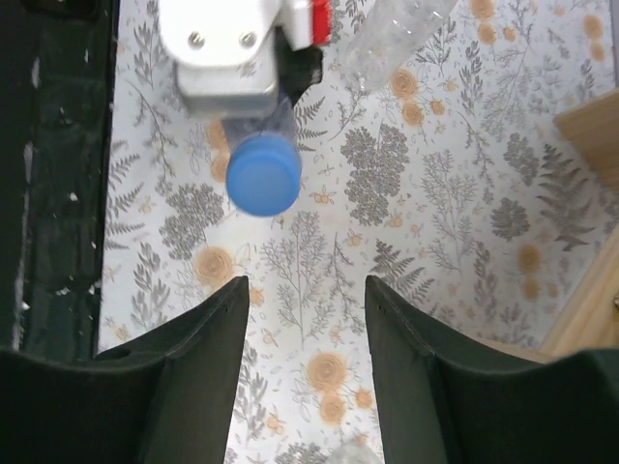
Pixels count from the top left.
> Pulled directly away from the camera, would the blue cap at pixel (263, 176) lead the way ahead of the bottle at pixel (397, 28)?
no
> If columns are counted from the image's right edge, is the blue cap at pixel (263, 176)'s column number minus the bottle at pixel (397, 28)'s negative or positive?
positive
> Sweeping your gaze down the frame from its upper edge, which would you notice first, the blue cap at pixel (263, 176) or the bottle at pixel (397, 28)?
the bottle
> Wiping the photo from its right edge toward its left edge, which gets reached sooner, the blue cap at pixel (263, 176) or the bottle at pixel (397, 28)?
the bottle
> Does the bottle at pixel (397, 28) miss out on being the less distant of it and the blue cap at pixel (263, 176) from the lens?
yes
